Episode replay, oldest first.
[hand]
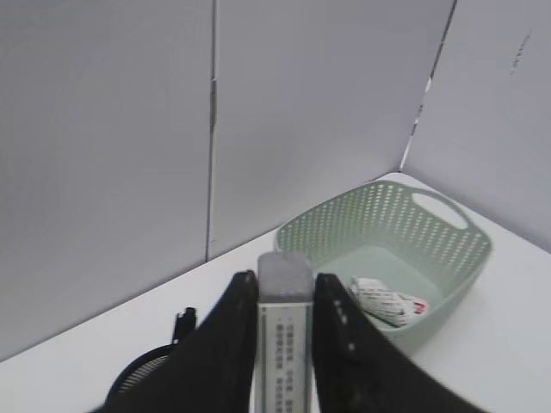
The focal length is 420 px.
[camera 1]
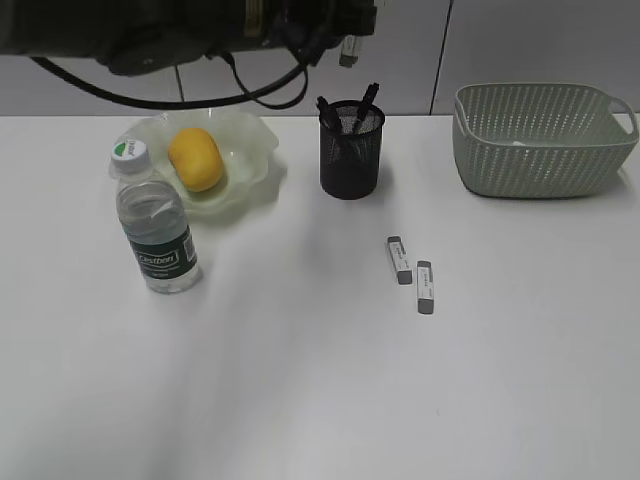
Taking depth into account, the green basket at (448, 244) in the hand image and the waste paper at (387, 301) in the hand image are 11cm apart.
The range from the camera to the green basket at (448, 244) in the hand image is 49cm.
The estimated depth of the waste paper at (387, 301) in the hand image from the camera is 43cm.
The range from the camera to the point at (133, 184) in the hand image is 36cm.
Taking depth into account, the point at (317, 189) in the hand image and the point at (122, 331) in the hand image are 30cm apart.
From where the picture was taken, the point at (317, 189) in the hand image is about 58cm away.
